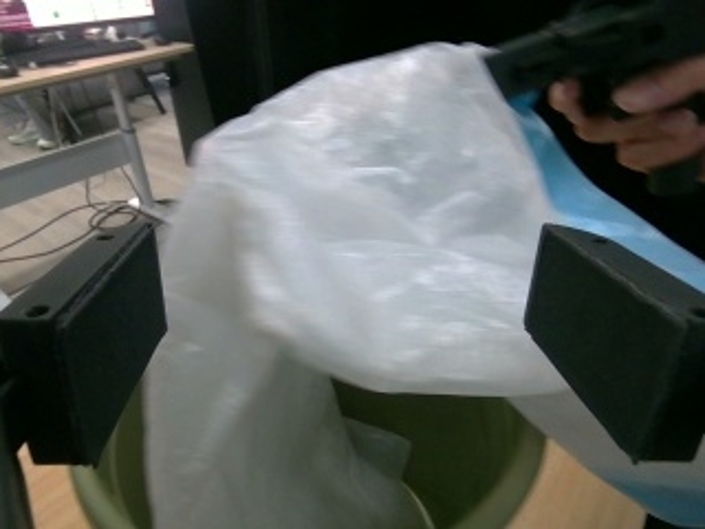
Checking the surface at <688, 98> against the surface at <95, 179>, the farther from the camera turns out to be the surface at <95, 179>.
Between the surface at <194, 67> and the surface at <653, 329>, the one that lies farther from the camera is the surface at <194, 67>.
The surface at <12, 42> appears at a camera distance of 1.5 metres.
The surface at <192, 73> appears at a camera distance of 1.8 metres.
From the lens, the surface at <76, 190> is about 2.3 metres away.
